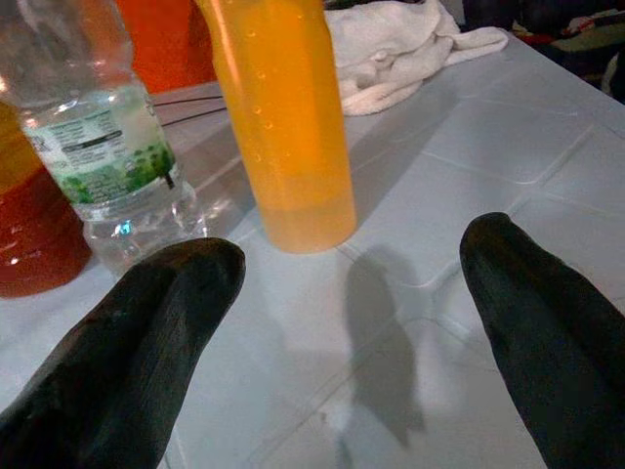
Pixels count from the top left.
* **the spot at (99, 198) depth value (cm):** 17.9
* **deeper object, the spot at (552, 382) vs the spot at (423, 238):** spot at (423, 238)
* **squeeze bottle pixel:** (282, 127)
